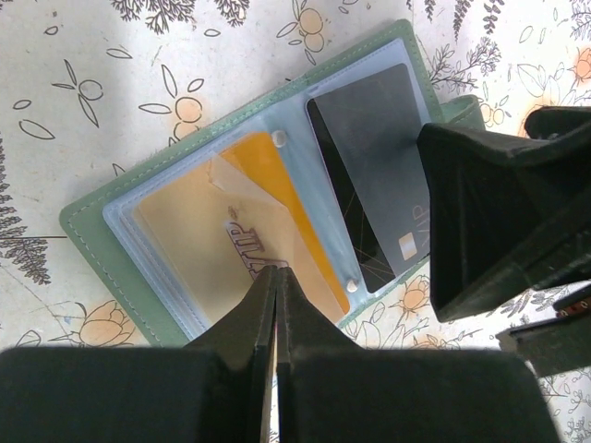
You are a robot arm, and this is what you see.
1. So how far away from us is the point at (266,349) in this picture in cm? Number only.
7.6
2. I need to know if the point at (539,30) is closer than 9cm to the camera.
No.
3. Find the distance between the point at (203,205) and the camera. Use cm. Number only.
14.4
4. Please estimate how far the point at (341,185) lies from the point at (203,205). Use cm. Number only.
5.9
